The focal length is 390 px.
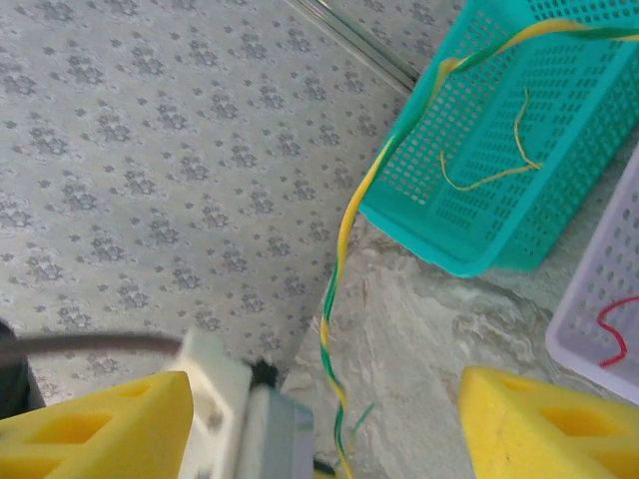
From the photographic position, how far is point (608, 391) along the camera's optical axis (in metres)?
0.305

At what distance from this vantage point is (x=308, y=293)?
769 millimetres

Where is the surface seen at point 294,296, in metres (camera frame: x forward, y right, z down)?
(0.757, -0.052, 0.110)

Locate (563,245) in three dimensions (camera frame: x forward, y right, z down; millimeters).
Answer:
(379, 238, 6)

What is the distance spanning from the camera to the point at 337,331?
63.1 cm

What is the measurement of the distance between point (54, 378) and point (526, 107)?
0.777m

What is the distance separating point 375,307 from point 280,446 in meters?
0.460

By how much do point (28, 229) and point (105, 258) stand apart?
10.8 centimetres

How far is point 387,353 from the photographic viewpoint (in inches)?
20.50

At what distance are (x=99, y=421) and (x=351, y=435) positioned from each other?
0.503m

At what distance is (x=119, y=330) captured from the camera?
24.65 inches

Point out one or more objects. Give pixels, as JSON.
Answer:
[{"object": "short yellow cable", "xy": [512, 171]}]

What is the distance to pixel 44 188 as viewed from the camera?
0.557 m

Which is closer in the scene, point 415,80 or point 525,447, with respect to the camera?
point 525,447

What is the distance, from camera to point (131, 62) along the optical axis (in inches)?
22.95

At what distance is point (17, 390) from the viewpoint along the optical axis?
0.126 m

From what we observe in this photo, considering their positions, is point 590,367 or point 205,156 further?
point 205,156
